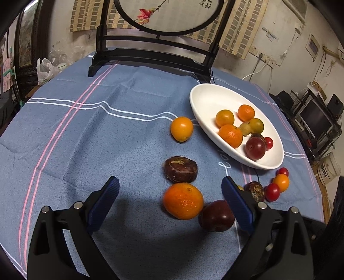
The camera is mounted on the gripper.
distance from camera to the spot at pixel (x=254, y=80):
98.3cm.
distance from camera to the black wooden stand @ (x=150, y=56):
33.3cm.
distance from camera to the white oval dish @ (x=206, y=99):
29.4cm.
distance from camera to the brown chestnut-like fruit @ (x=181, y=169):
14.7cm.
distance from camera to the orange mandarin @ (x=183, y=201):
11.7cm.
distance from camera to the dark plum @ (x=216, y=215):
11.5cm.
